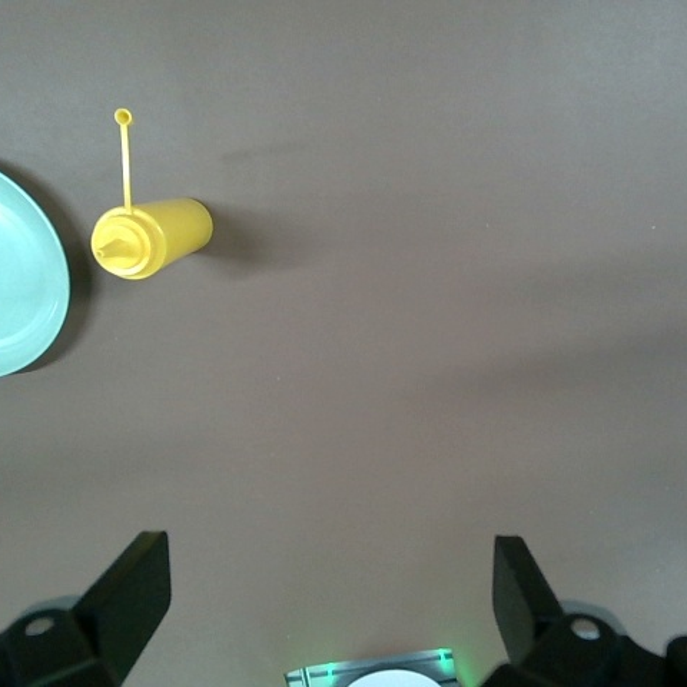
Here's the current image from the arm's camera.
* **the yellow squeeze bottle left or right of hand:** left
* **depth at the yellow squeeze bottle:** 36 cm
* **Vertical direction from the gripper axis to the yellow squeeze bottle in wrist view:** up
